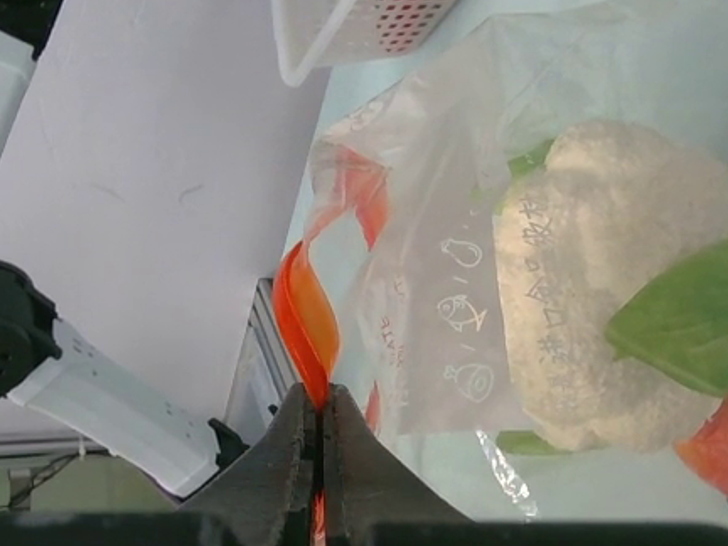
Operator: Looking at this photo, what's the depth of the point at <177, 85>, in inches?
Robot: ~27.9 inches
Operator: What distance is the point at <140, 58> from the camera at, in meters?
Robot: ~0.679 meters
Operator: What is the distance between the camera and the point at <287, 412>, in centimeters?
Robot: ~11.9 centimeters
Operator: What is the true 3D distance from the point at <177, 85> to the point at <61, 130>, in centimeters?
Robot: ~13.2 centimeters
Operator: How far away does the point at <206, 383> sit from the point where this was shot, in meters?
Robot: ~0.966 meters
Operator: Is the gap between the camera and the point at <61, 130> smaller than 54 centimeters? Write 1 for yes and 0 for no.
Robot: 0
